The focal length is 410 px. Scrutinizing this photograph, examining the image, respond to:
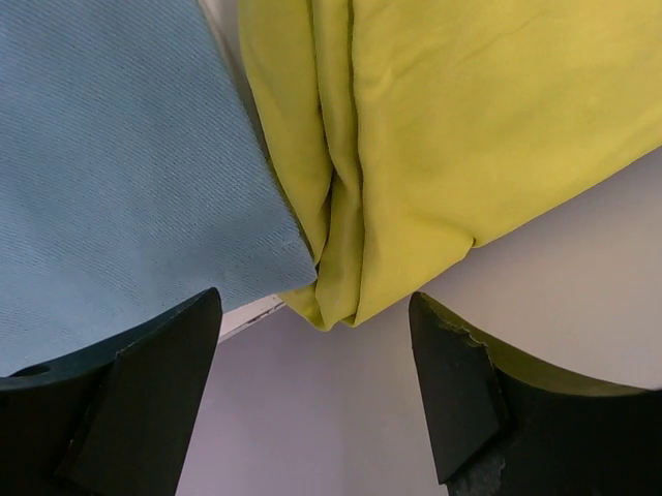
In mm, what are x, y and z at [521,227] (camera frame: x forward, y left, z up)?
(261, -123, 17)

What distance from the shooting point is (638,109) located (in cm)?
19.8

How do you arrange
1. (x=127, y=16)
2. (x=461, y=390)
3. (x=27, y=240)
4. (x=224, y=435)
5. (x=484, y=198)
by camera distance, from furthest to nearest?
(x=224, y=435) > (x=484, y=198) > (x=27, y=240) > (x=127, y=16) > (x=461, y=390)

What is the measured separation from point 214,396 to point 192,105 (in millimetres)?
177

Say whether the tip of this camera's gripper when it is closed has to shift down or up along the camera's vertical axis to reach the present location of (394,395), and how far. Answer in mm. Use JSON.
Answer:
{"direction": "down", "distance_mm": 60}

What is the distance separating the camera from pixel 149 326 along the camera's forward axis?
104mm

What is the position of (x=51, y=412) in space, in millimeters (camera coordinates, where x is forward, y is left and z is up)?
(57, 40, -23)

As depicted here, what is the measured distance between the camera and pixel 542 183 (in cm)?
21.2

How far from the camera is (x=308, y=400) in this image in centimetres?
23.0

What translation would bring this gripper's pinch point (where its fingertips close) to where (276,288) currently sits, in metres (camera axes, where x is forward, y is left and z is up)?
(0.025, 0.017, 0.002)

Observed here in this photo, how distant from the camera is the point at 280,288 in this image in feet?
0.572

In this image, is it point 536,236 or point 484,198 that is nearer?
point 484,198

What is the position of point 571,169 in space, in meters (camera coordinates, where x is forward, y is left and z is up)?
(0.213, -0.128, 0.045)

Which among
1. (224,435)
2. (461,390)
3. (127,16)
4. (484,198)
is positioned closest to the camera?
(461,390)

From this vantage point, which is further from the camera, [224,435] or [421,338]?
[224,435]

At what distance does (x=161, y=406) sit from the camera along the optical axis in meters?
0.096

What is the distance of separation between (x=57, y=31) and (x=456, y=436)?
0.508 feet

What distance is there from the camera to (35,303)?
0.544 feet

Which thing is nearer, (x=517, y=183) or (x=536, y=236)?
(x=517, y=183)

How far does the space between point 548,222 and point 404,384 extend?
0.140 meters

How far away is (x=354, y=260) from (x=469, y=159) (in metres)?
0.069

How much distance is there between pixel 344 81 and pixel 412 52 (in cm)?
2.6

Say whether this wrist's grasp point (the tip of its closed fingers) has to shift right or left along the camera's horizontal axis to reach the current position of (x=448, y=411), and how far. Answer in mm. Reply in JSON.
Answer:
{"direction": "right", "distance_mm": 36}

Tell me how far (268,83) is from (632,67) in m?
0.166

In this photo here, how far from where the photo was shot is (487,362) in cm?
8.4

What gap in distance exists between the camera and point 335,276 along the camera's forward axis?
0.187 meters

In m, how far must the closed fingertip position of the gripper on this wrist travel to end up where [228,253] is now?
0.045
